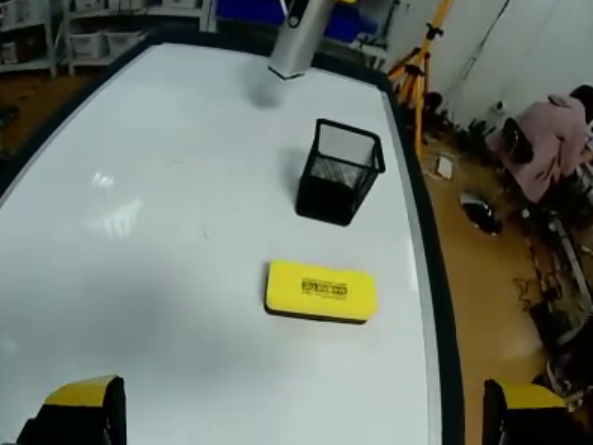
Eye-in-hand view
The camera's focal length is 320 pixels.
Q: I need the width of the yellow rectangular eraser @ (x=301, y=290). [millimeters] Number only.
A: 51
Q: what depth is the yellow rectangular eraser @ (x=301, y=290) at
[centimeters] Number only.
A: 29.8
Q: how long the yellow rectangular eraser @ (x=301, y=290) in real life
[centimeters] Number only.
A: 10.7
